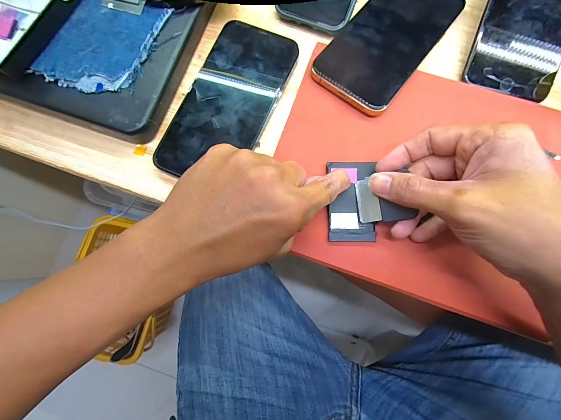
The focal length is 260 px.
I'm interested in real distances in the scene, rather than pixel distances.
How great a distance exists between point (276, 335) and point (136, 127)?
340mm

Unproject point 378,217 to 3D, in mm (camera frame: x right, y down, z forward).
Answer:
(76, 6, 203)

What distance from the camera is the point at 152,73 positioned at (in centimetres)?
22.7

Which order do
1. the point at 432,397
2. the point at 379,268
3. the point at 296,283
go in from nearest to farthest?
the point at 379,268 < the point at 432,397 < the point at 296,283

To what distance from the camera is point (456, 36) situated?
25.5cm

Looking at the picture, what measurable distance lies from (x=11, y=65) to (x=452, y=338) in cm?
62.2

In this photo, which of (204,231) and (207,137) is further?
(207,137)

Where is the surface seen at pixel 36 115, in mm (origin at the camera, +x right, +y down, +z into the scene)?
(-223, -86, 240)

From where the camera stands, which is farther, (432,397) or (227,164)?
(432,397)

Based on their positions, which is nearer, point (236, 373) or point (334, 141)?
point (334, 141)

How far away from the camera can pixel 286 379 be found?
0.368m

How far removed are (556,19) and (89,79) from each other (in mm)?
400

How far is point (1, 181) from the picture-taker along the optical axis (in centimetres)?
52.6

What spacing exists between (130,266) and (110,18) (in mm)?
225

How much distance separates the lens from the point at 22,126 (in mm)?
240

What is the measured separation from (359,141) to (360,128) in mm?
12

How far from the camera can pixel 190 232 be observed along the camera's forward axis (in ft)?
0.502

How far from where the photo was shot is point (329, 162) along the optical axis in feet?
0.734

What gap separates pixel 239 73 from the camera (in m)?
0.236

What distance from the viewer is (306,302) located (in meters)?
0.891

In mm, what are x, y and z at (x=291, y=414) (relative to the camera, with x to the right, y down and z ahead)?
(14, 270, 346)

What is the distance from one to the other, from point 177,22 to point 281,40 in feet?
0.307

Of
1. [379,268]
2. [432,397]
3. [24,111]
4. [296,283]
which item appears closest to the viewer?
[379,268]
